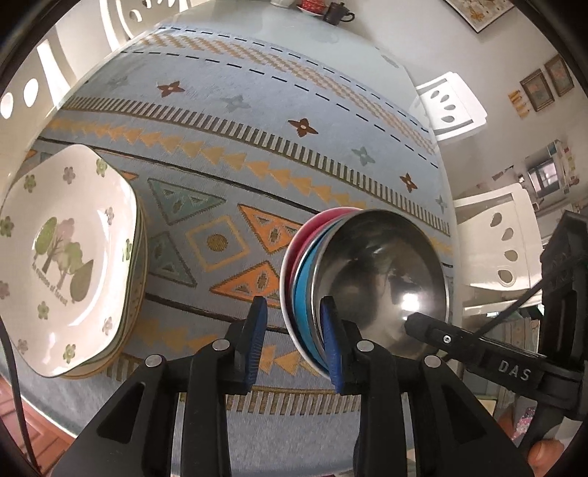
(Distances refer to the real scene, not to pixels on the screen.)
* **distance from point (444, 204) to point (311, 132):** 0.303 m
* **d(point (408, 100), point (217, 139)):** 0.569 m
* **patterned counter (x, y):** (228, 147)
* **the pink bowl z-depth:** 0.156 m
